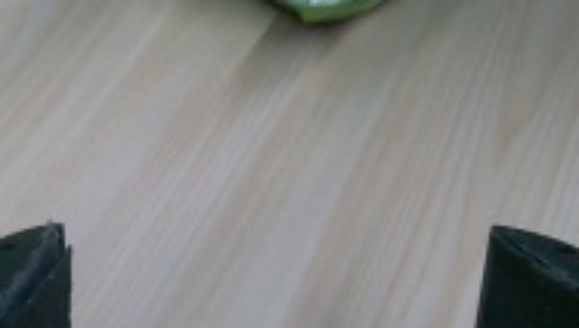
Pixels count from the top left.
Range to the surface at (543, 78)?
Depth: 24.0 cm.
Tell me how far into the scene the surface at (88, 88) sits, measured from the camera.
21.3 cm or so.
distance from camera to the surface at (465, 190)?
Looks like 20.4 cm.
Has the surface at (431, 292) got more than 7 cm of space between it and the camera? Write 1 for yes and 0 for no.
1
What's the range from the camera to the surface at (515, 134)?
That's 22.1 cm.
What's the distance from my viewpoint to the surface at (342, 137)?
It's roughly 21.2 cm from the lens.
Is the surface at (304, 97) less than 14 cm away from where the picture was taken? Write 1 for yes and 0 for no.
0
